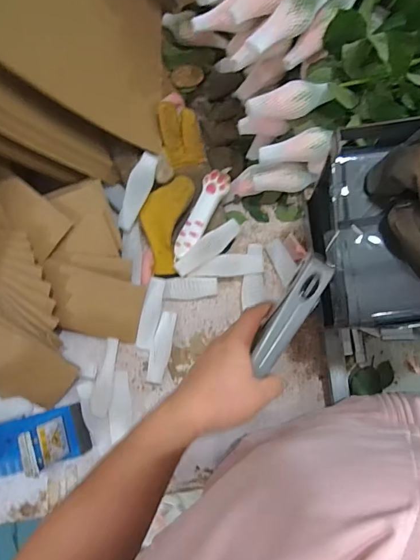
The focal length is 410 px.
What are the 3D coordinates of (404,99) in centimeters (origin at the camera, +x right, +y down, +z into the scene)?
(18.5, -17.1, 40.6)

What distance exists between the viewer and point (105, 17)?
0.468 meters

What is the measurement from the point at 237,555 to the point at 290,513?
0.030 metres

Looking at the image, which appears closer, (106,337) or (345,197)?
(345,197)

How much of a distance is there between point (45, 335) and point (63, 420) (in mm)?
100

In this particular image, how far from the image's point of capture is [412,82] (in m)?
0.398

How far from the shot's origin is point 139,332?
1.601 feet

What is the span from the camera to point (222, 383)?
0.337 metres

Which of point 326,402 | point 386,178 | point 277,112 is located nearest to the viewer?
point 386,178

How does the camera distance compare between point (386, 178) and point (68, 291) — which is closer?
point (386, 178)

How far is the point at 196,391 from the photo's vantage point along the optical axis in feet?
1.099

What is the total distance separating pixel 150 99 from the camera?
490 mm

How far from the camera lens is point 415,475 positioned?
0.188 m

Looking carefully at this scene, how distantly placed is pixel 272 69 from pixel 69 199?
0.254 m

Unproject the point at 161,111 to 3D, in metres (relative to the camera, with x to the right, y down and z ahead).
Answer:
(-0.056, -0.190, 0.479)

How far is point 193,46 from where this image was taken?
0.530m

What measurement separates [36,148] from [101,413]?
0.966ft

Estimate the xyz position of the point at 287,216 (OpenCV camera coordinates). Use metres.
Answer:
(0.094, -0.075, 0.503)

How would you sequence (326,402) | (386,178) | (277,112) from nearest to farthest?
1. (386,178)
2. (277,112)
3. (326,402)

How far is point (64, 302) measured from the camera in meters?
0.476

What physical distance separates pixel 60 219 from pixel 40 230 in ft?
0.082

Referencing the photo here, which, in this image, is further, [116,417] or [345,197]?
[116,417]

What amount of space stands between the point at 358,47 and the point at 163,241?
10.79 inches
